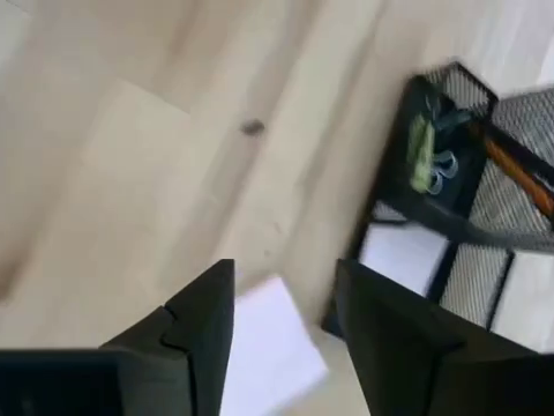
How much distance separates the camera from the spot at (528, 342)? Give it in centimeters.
42.0 centimeters
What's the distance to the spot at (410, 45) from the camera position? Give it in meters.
0.298 meters
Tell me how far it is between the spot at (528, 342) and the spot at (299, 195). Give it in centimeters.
33.9 centimeters
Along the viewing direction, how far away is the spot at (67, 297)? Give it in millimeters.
187 millimeters
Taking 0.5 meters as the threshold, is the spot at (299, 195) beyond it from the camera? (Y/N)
N
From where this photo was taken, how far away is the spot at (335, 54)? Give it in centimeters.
26.2 centimeters
